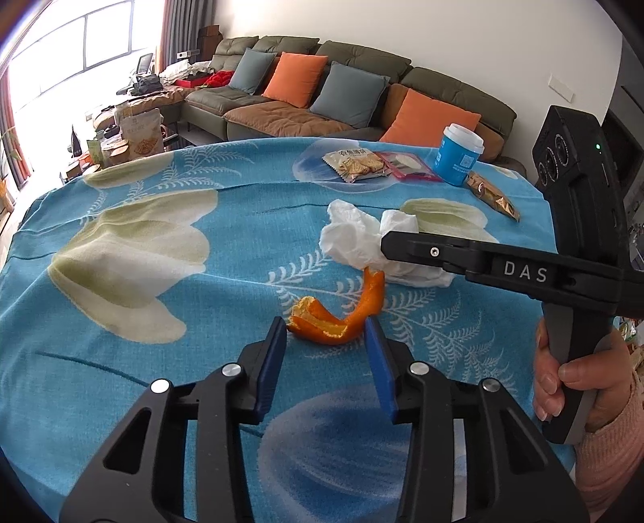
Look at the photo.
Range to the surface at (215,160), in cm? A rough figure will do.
~22 cm.

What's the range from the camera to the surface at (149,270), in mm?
~121 mm.

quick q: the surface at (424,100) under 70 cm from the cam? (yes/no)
No.

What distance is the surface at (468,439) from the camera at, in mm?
~54 mm.

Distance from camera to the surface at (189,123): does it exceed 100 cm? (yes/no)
Yes.

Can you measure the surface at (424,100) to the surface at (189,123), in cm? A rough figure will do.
~180 cm.

